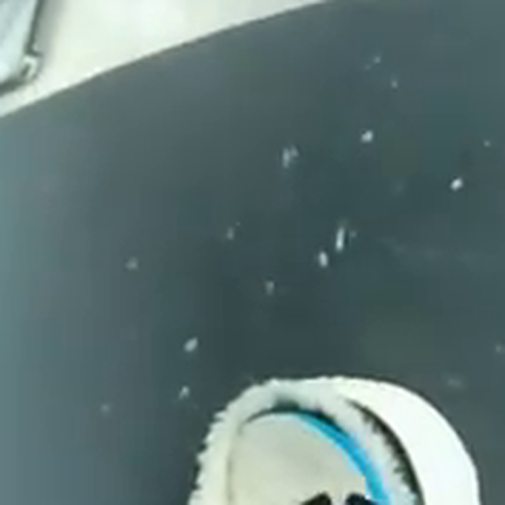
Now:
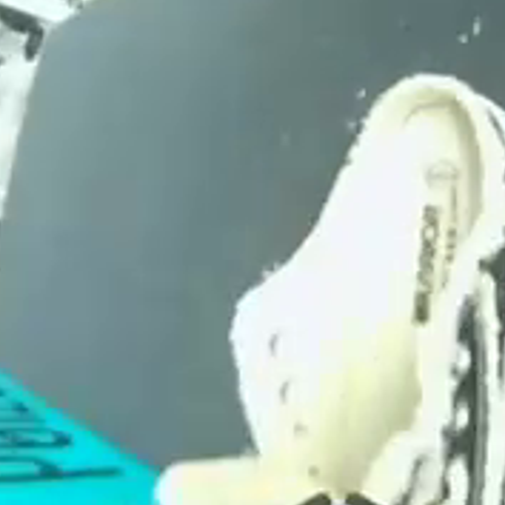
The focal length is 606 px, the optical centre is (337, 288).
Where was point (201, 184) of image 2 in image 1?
[18, 457]
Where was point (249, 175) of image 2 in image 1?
[71, 457]
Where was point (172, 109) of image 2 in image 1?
out of view
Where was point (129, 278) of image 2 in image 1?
out of view
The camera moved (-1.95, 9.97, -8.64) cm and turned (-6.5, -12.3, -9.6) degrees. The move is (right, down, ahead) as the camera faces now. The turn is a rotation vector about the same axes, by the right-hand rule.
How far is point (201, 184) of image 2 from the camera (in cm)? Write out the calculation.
Match in image 1: (18, 457)
Lens distortion: too large to triangulate
Depth by eye: about 39.0 cm
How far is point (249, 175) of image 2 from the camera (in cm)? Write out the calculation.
Match in image 1: (71, 457)
Lens distortion: too large to triangulate
Depth by eye: about 36.1 cm
